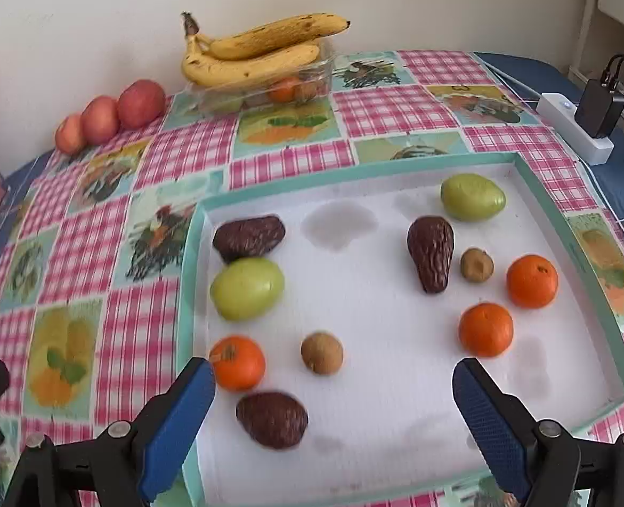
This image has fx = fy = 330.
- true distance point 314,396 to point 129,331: 16cm
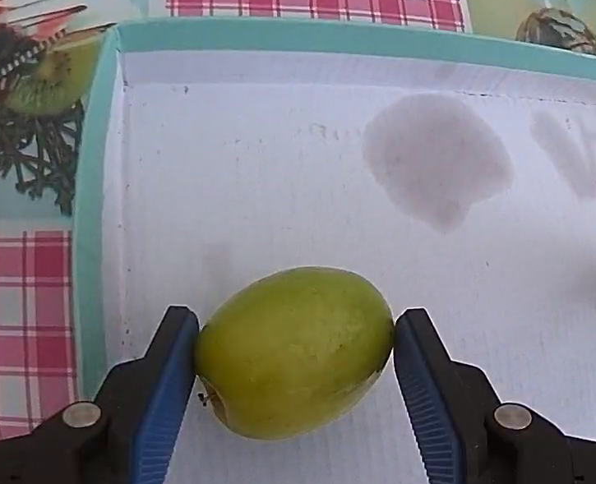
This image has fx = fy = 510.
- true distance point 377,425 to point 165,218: 8cm
